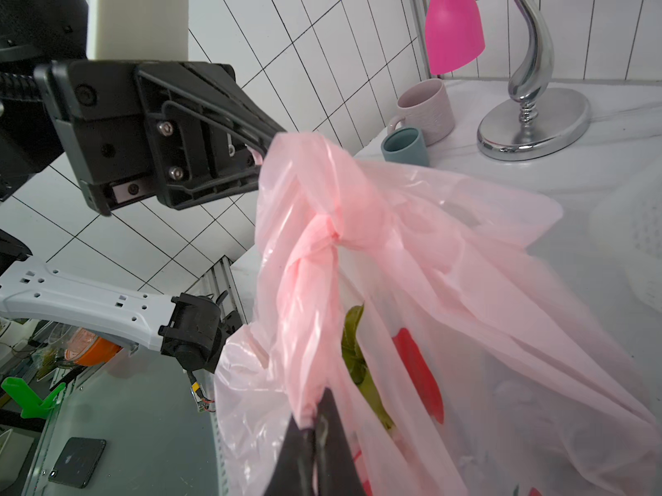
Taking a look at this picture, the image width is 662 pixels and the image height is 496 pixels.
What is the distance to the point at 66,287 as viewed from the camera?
13.25 inches

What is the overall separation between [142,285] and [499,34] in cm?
93.0

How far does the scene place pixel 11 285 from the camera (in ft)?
1.004

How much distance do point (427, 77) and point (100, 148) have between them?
33.28 inches

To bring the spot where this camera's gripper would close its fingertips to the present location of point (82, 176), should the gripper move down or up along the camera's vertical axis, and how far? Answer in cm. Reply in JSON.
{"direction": "up", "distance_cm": 8.3}

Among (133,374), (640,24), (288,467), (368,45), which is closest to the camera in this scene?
(288,467)

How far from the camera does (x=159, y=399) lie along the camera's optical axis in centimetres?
51.2

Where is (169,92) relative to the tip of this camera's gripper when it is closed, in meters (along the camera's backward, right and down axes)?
(-0.026, -0.068, -0.117)

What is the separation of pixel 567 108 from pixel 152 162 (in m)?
0.579

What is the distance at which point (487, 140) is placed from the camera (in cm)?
49.6

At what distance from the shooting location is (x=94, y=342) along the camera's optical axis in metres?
0.615

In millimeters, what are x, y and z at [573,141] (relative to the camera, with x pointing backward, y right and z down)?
(-438, 358, -147)

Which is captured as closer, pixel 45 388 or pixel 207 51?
pixel 207 51

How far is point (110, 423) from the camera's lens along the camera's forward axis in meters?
0.534

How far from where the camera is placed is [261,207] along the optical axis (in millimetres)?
103

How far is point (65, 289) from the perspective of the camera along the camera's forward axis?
33.4 cm

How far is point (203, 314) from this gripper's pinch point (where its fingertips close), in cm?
36.0

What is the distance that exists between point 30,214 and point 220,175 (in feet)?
1.933

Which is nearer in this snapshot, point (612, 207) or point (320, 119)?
point (612, 207)

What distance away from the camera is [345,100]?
68.9cm

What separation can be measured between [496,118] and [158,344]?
646mm

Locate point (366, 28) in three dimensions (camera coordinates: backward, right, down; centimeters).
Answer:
(-64.2, 7.9, -46.8)

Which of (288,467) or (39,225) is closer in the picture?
(288,467)

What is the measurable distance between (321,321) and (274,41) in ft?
2.085

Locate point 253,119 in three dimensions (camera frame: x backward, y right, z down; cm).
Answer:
(-12.2, -3.5, -5.3)

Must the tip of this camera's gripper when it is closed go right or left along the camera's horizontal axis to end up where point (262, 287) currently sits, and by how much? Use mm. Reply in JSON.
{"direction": "left", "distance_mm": 19}

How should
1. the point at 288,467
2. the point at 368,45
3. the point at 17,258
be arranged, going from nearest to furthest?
the point at 288,467, the point at 17,258, the point at 368,45
